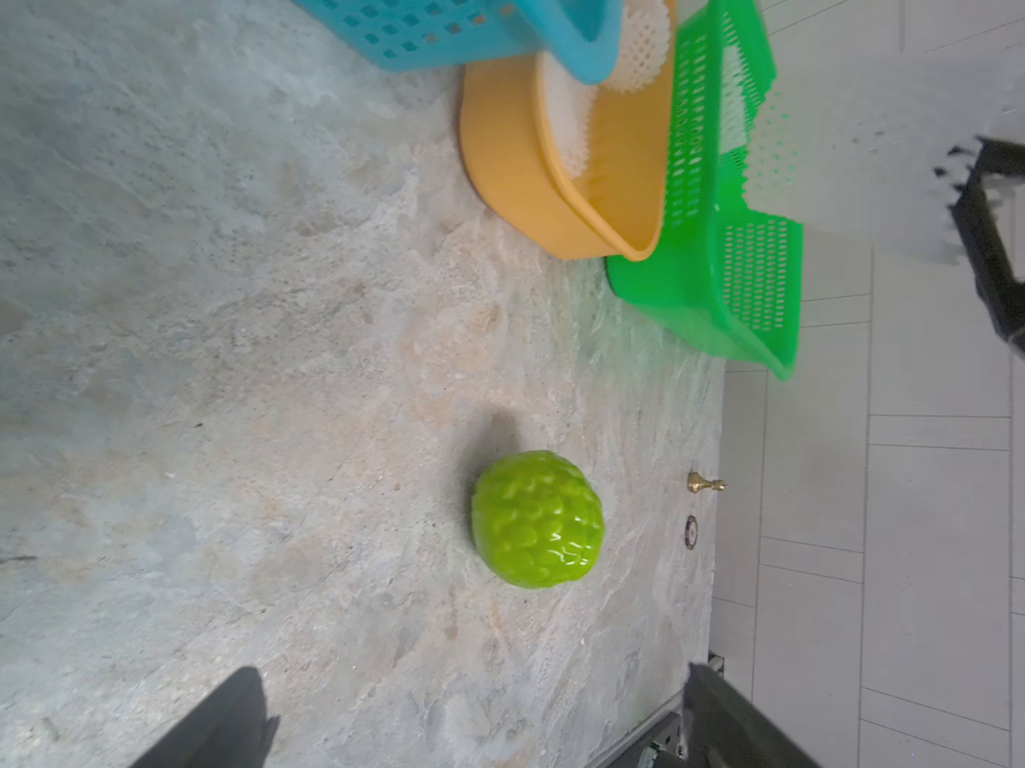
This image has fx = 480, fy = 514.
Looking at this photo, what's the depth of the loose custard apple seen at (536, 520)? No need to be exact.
Its depth is about 10 inches.
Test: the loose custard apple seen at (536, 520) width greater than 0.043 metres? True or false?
true
